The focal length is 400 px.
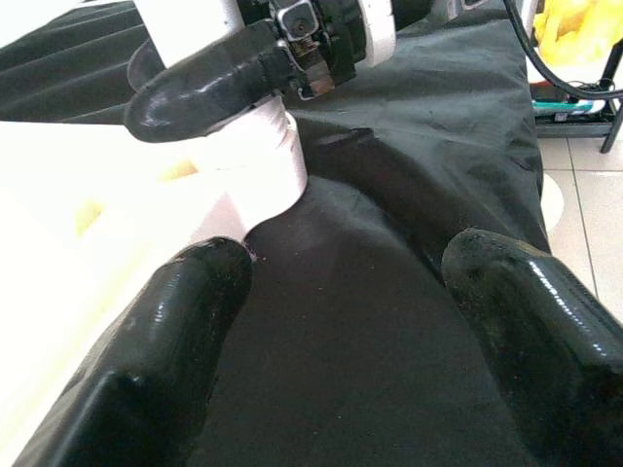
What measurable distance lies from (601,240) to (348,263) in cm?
87.9

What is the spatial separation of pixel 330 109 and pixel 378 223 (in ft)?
0.405

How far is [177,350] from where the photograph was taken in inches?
2.41

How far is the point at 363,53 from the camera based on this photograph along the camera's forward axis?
153 mm

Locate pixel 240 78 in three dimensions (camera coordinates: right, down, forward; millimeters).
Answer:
(-26, -54, 138)

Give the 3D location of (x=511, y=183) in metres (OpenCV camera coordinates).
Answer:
(0.102, -0.025, 0.205)

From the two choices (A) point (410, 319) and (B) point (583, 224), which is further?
(B) point (583, 224)

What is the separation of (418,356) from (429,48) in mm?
260

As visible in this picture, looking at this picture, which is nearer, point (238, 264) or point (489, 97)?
point (238, 264)

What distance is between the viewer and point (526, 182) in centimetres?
20.6

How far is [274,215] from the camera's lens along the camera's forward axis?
219 mm

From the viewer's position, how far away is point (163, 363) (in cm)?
5.9

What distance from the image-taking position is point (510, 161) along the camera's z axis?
0.215 meters

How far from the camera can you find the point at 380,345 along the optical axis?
0.522 ft

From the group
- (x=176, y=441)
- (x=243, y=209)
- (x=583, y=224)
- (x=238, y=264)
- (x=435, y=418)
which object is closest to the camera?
(x=176, y=441)

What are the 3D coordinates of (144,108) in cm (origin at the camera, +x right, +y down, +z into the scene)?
(-6.2, -4.4, 14.1)

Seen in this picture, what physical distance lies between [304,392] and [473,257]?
3.82 inches

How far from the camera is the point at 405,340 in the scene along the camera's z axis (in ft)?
0.518

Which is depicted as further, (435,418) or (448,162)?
(448,162)

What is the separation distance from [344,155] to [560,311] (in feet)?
0.596

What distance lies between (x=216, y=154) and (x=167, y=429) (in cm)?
13.8

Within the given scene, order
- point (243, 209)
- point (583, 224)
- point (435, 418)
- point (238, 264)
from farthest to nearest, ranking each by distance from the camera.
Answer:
1. point (583, 224)
2. point (243, 209)
3. point (435, 418)
4. point (238, 264)

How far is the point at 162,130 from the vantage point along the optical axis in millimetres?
145
